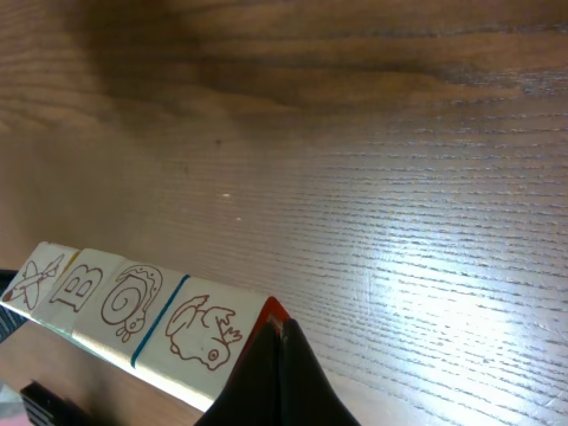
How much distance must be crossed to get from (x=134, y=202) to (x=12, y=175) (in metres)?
0.215

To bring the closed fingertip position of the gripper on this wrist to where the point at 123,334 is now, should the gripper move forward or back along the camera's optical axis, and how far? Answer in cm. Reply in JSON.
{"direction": "forward", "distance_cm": 1.8}

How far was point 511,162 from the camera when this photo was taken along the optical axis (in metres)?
0.163

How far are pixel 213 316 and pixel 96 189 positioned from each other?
0.276 m

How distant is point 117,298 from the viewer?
123mm

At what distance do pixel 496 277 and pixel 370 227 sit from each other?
62mm

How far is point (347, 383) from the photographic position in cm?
24.5

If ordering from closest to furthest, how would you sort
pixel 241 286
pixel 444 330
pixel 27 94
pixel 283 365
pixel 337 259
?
1. pixel 283 365
2. pixel 444 330
3. pixel 337 259
4. pixel 241 286
5. pixel 27 94

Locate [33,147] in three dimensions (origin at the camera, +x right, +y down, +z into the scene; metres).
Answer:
(-0.251, -0.066, 0.373)

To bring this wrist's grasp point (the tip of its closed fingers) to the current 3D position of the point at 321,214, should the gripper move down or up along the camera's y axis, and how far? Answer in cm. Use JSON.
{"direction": "up", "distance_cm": 3.3}

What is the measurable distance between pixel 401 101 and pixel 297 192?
76mm

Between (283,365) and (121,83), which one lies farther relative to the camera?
(121,83)

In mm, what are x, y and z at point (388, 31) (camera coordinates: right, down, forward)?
(47, -82, 173)

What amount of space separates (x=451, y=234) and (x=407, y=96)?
0.224 ft

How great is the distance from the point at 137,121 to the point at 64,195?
14.7 centimetres

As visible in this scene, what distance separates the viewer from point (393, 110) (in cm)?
18.2

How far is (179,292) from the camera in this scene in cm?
11.4

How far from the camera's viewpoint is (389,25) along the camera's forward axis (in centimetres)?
17.2

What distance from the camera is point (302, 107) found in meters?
0.206

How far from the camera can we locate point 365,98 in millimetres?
188

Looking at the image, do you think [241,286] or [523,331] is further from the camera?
[241,286]

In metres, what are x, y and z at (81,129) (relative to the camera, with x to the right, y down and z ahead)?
(-0.174, -0.072, 0.321)

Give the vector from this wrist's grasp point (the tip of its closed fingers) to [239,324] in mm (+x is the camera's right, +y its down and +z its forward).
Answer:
(-8, -5, 5)

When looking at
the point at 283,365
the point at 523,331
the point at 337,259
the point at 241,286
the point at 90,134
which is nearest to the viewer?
the point at 283,365

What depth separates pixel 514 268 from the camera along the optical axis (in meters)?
0.175

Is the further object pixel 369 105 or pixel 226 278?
pixel 226 278

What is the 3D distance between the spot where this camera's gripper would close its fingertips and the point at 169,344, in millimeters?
29
